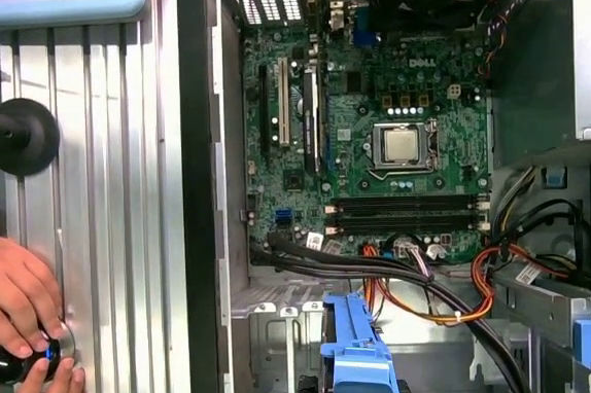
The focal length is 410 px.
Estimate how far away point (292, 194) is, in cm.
41.3
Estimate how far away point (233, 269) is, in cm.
36.9
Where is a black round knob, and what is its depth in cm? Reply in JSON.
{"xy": [25, 136], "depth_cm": 42.3}
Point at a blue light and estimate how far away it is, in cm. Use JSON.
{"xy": [48, 354], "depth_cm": 41.6}
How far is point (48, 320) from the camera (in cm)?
41.4
